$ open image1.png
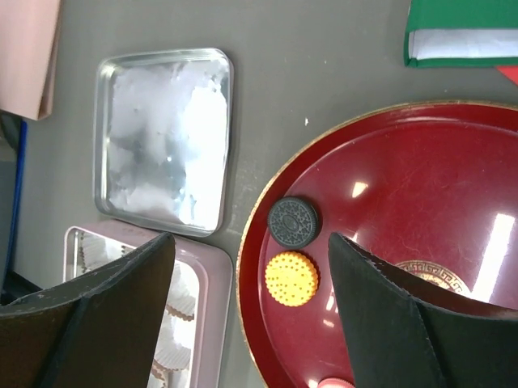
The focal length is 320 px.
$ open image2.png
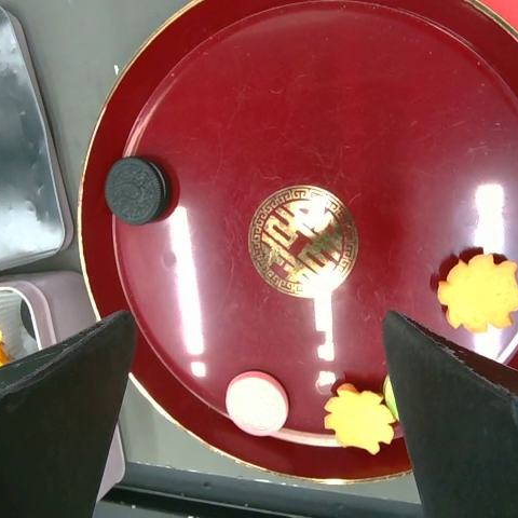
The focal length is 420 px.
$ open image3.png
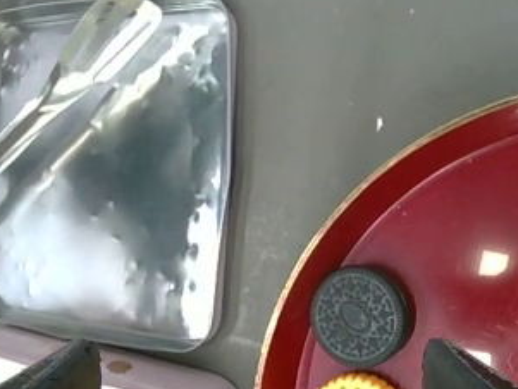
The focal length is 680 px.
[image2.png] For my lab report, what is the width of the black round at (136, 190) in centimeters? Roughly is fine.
I'd estimate 5 centimetres.

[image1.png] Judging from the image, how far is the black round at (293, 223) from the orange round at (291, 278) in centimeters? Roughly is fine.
My estimate is 5 centimetres.

